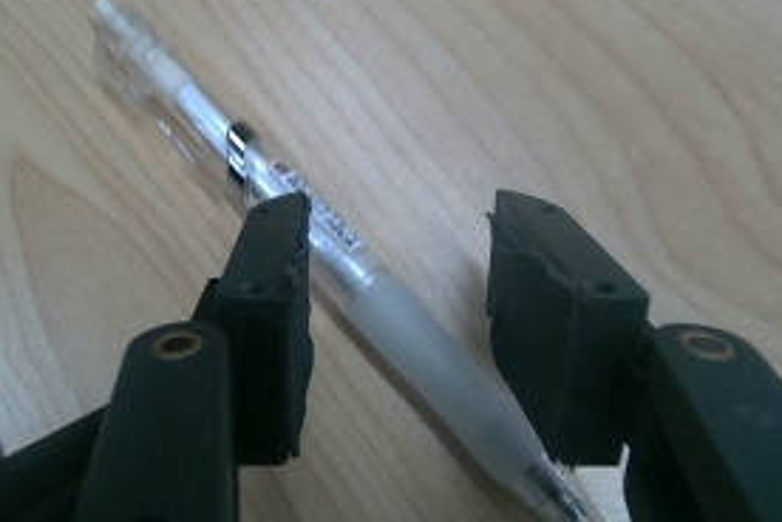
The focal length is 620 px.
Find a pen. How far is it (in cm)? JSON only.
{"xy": [145, 78], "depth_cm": 13.6}
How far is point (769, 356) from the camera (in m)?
0.11
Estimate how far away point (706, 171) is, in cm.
12.4
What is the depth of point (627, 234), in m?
0.12
